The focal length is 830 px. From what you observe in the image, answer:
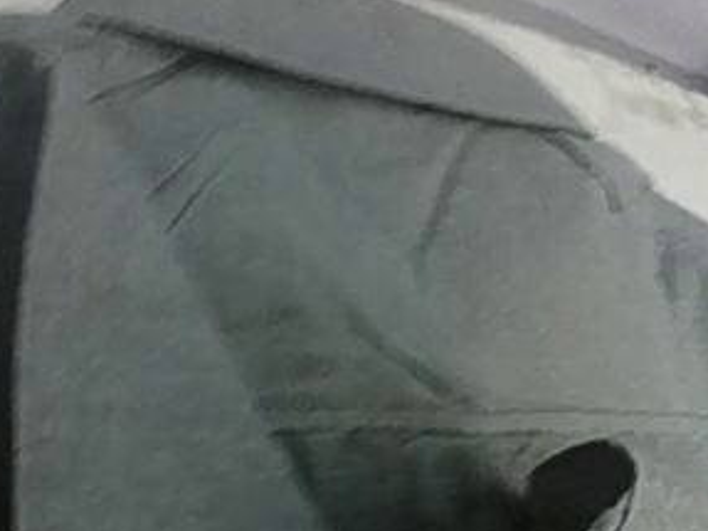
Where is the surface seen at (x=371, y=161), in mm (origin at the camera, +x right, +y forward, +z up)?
(4, 210, 26)

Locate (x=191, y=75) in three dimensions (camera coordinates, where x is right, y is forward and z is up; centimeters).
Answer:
(-3.7, 18.2, 4.3)

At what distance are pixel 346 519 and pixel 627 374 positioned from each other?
0.116m

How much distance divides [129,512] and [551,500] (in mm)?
108

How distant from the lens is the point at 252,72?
0.194 metres

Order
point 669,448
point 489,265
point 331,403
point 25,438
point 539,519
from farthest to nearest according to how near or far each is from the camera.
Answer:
point 669,448 > point 489,265 > point 539,519 > point 331,403 > point 25,438

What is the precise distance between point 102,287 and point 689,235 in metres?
0.232

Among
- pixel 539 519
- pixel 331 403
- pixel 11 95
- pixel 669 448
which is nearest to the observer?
pixel 11 95

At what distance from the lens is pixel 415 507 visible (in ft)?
0.580

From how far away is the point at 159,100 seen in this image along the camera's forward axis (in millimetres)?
175

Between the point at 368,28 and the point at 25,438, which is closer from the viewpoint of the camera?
the point at 25,438

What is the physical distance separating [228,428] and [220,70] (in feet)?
0.292

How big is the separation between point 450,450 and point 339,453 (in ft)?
0.099

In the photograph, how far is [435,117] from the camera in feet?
0.748

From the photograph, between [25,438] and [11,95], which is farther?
[11,95]

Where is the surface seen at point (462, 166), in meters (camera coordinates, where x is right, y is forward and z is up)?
(0.030, 0.227, 0.027)

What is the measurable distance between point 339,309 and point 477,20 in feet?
0.499

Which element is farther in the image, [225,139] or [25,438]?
[225,139]

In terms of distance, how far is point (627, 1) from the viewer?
351 mm

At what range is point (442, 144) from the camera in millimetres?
227

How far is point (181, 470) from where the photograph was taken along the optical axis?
12.8 cm

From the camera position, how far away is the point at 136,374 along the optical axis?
12.6 cm

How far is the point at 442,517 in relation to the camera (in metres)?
0.180
